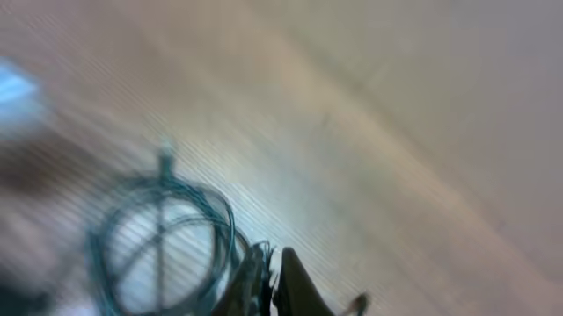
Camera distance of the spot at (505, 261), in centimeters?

40cm

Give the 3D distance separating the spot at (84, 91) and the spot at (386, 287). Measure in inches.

16in

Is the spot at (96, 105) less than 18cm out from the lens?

no

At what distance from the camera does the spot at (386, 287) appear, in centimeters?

33cm

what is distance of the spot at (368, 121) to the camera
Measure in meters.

0.41m

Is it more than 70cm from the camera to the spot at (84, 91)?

no

